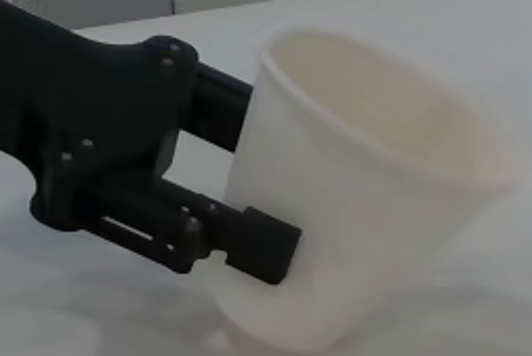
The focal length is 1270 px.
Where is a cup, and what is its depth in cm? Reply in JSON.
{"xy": [362, 152], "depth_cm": 35.7}
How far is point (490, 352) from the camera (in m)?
0.42
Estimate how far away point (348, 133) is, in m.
0.35
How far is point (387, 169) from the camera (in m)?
0.36
